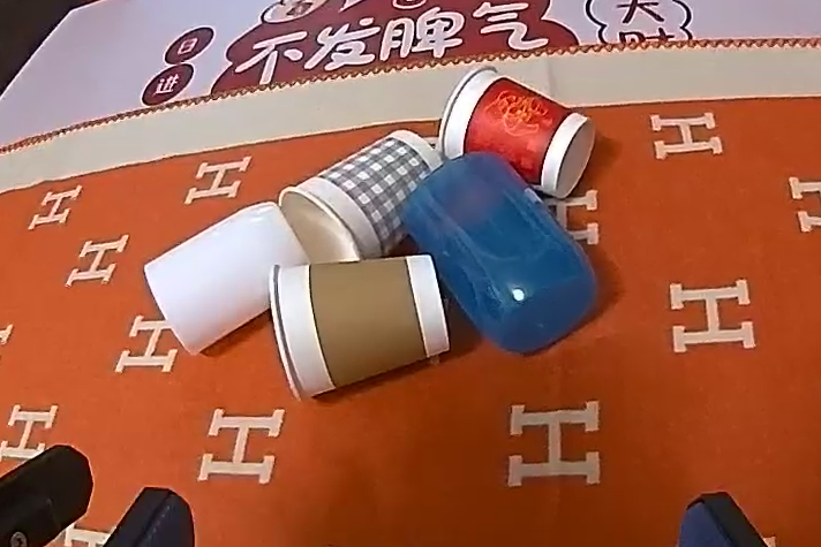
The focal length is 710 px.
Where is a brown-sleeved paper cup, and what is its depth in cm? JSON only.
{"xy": [347, 321], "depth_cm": 35.7}
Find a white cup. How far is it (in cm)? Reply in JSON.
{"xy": [206, 285], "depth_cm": 40.4}
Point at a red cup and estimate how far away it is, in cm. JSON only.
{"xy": [495, 113], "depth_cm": 41.4}
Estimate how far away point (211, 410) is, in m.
0.41
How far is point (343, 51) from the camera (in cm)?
60.3
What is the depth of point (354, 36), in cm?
61.5
